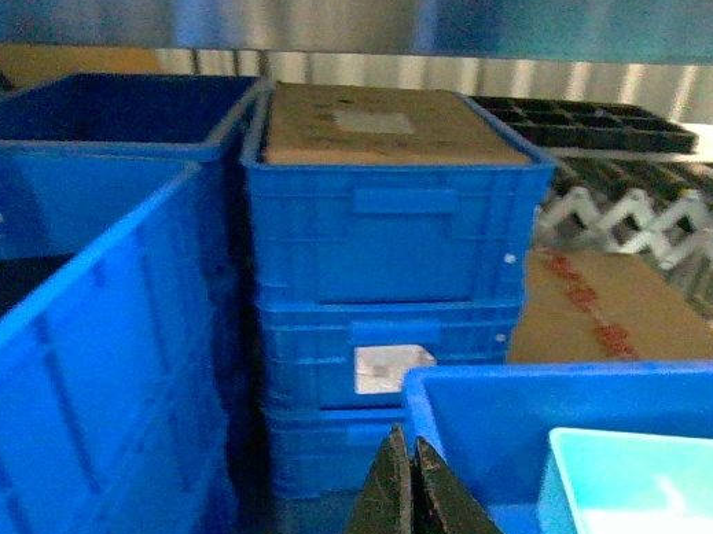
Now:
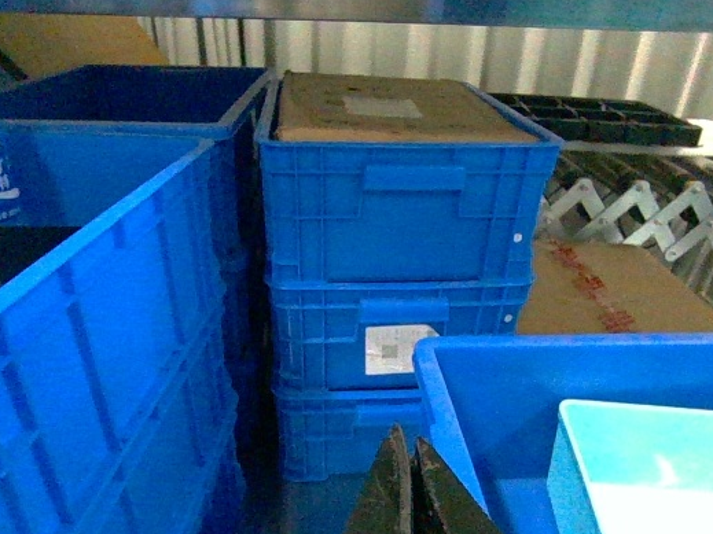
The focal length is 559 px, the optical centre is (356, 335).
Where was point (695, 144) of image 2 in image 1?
[691, 151]
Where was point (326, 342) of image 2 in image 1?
[316, 363]
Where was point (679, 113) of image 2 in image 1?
[675, 117]
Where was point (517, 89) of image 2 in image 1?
[513, 93]
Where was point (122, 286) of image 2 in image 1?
[103, 326]
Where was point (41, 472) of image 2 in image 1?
[17, 528]
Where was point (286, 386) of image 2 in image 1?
[276, 406]
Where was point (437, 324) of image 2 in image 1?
[428, 345]
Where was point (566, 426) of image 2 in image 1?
[556, 454]
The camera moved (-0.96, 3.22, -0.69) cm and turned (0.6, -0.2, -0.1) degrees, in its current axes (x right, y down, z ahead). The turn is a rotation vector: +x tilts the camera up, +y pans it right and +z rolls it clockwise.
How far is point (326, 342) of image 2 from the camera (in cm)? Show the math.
Same point in image 1: (316, 363)
Lens distortion: small
Corrected for the turn = (316, 363) rotated by (-0.6, 0.2, 0.1) degrees = (318, 369)
Parallax in y = 369 - 342 = 27 px
Pixels from centre = 369 - 335 = 34 px
Depth = (focal length * move down - pixels from centre * move ahead) / parallax = (559 * 3.22 - 34 * (-0.69)) / 27 = (1799.98 - (-23.46)) / 27 = 1823.44 / 27 = 67.5 cm
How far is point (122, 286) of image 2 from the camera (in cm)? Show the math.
Same point in image 1: (103, 326)
Lens distortion: small
Corrected for the turn = (103, 326) rotated by (-0.6, 0.2, 0.1) degrees = (105, 331)
Parallax in y = 331 - 286 = 45 px
Pixels from centre = 331 - 335 = -4 px
Depth = (focal length * move down - pixels from centre * move ahead) / parallax = (559 * 3.22 - (-4) * (-0.69)) / 45 = (1799.98 - 2.76) / 45 = 1797.22 / 45 = 39.9 cm
